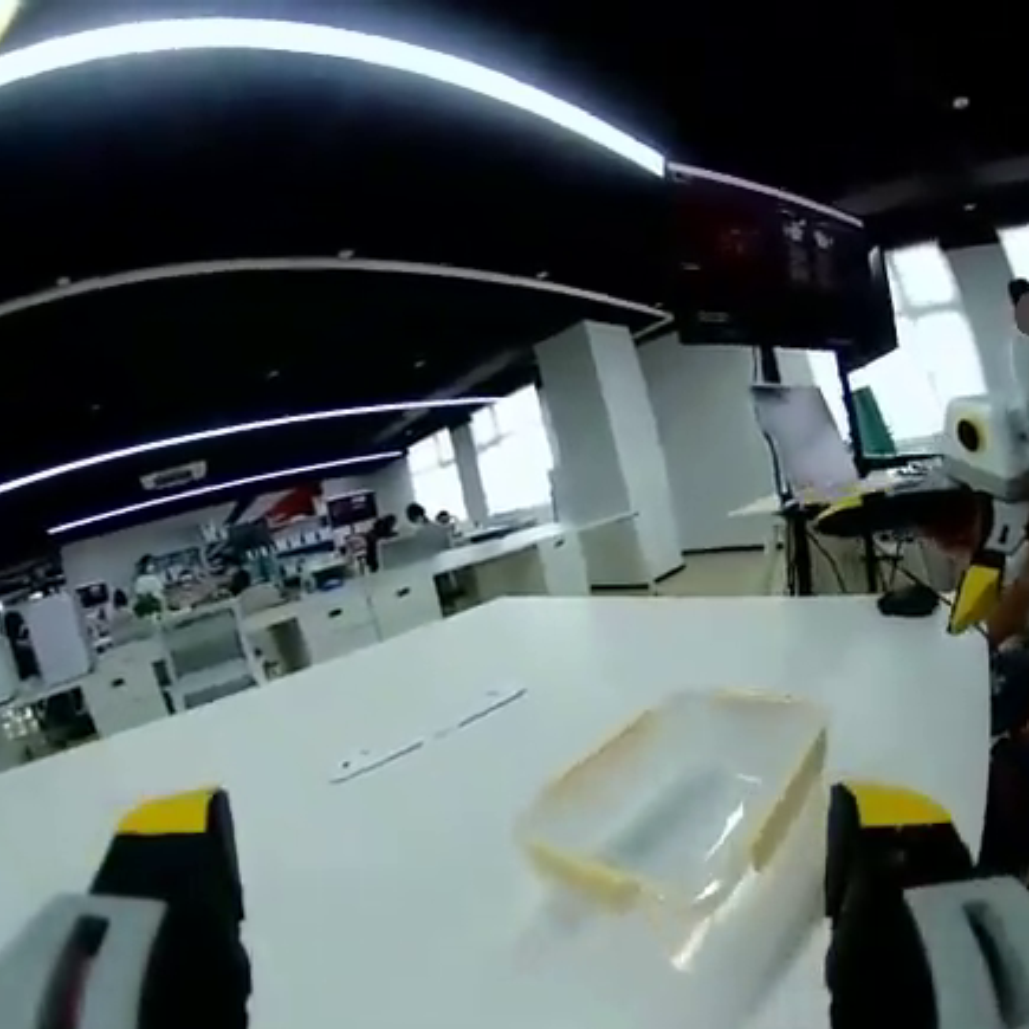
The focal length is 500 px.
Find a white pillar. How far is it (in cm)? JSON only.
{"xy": [606, 450], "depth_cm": 441.8}
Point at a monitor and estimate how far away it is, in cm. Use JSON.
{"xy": [817, 467], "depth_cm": 88.7}
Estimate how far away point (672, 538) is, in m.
4.749
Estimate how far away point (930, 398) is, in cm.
310.8
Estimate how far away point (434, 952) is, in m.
0.241
